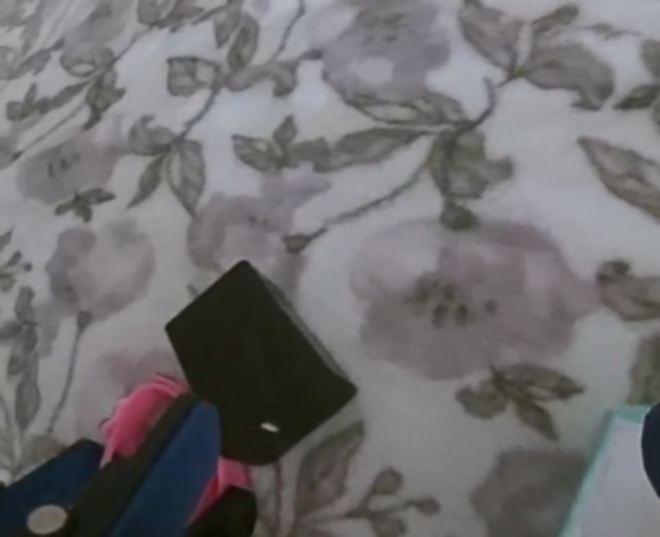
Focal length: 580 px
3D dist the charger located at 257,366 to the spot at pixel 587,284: 10.6 cm.
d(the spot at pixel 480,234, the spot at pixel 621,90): 7.9 cm.
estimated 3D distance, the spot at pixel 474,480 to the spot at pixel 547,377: 3.8 cm.
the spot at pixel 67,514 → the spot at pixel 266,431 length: 8.8 cm.
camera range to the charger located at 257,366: 17.0 cm.
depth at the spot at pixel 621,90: 18.7 cm.
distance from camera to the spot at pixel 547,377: 16.5 cm.
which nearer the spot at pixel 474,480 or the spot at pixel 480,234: The spot at pixel 474,480.
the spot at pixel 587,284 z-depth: 17.0 cm.
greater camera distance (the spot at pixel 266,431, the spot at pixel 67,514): The spot at pixel 266,431.
